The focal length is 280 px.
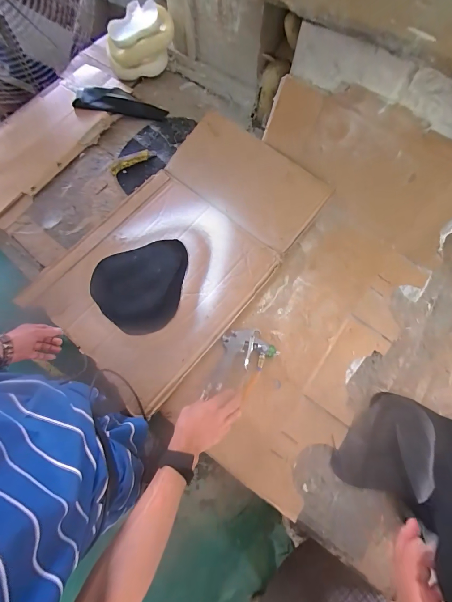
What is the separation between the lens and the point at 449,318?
797 millimetres

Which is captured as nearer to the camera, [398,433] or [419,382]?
[398,433]

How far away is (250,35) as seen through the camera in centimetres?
79.3

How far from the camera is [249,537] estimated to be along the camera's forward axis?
4.093ft

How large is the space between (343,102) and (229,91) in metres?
0.43

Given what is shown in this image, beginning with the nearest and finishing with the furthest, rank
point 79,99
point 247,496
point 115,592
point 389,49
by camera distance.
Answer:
point 115,592 → point 389,49 → point 79,99 → point 247,496

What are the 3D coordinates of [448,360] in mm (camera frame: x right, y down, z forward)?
(602, 162, 766)

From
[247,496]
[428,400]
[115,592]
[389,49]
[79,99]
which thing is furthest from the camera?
[247,496]

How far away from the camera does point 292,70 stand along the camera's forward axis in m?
0.70

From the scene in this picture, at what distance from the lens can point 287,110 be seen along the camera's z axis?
2.500 feet

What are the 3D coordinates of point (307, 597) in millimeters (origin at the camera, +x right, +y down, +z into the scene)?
(202, 734, 698)

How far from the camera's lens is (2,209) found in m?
0.85

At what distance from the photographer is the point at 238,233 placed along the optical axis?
0.80m

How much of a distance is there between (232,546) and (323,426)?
1.00 meters

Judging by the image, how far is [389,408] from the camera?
663 millimetres

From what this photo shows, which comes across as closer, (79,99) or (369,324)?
(369,324)

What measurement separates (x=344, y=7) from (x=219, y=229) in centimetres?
67.8

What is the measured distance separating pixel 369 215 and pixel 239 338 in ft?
1.70

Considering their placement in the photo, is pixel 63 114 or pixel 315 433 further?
pixel 63 114

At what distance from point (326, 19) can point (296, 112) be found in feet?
0.60

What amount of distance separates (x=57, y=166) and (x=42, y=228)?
21.4 cm

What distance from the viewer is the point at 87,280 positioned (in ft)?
2.53

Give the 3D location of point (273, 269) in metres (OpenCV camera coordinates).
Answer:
(0.130, -0.088, 0.773)
